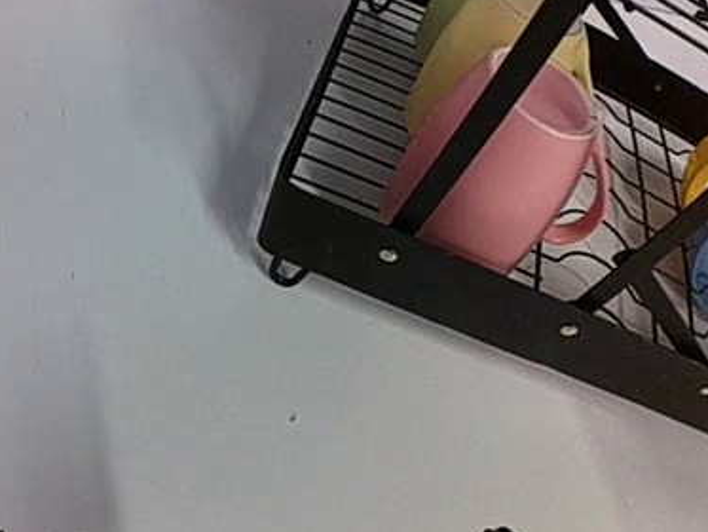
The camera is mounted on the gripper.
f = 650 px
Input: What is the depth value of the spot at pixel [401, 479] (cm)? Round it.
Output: 29cm
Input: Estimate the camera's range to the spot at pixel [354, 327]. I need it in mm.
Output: 325mm
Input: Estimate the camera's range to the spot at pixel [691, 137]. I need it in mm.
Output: 507mm
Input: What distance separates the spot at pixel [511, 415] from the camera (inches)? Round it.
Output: 13in
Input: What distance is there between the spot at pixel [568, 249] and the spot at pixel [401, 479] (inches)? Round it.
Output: 7in
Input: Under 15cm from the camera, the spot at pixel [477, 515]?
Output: no
